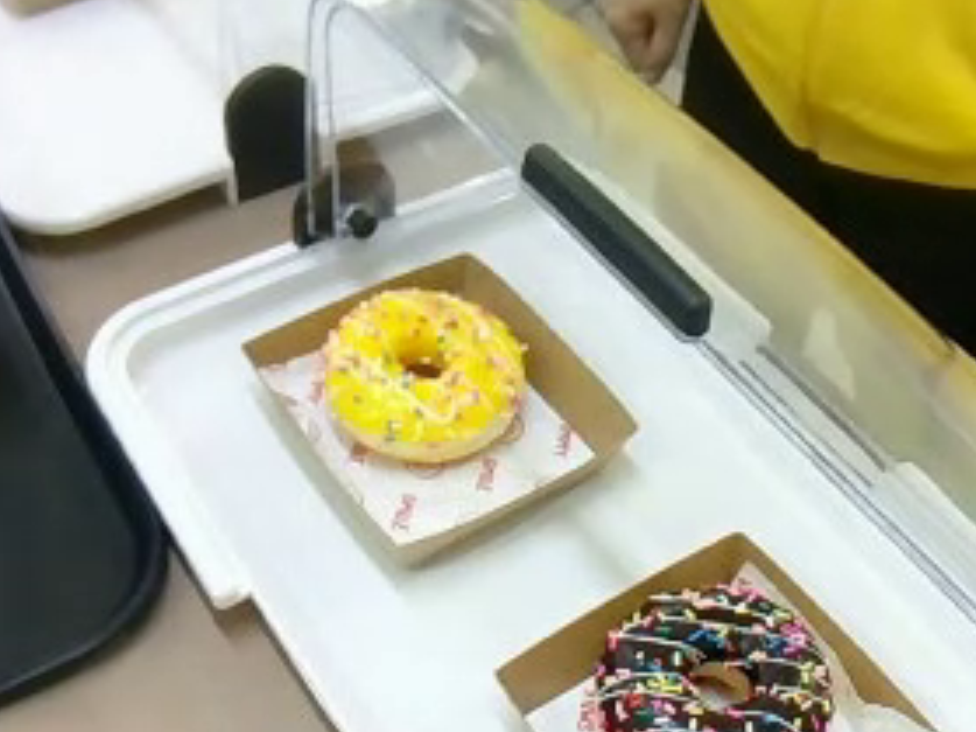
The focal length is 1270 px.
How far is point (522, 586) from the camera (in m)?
0.54
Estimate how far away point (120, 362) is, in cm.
57.2
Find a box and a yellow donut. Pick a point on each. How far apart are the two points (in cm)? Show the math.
Box: pixel (561, 376), depth ≈ 60.0 cm
Yellow donut: pixel (421, 373), depth ≈ 58.5 cm
Gap in the image plane ≈ 6.5 cm
Depth gap = 60.0 − 58.5 = 1.5 cm
Distance = √(gap in the image plane² + depth gap²) = √(6.5² + 1.5²) = 6.7 cm
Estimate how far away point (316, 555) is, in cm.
53.6
